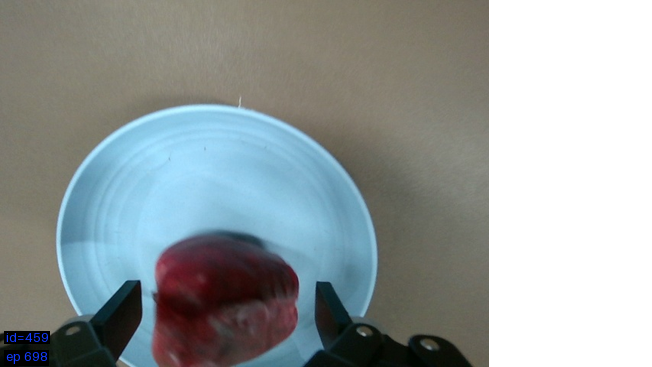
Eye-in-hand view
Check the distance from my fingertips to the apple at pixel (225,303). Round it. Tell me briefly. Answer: My estimate: 0.03 m.
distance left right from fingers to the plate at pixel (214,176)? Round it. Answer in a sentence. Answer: That's 0.01 m left.
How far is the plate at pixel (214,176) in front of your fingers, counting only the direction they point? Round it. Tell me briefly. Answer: 0.03 m more.
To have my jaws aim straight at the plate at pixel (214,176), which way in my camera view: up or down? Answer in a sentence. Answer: Go up to aim at the plate at pixel (214,176).
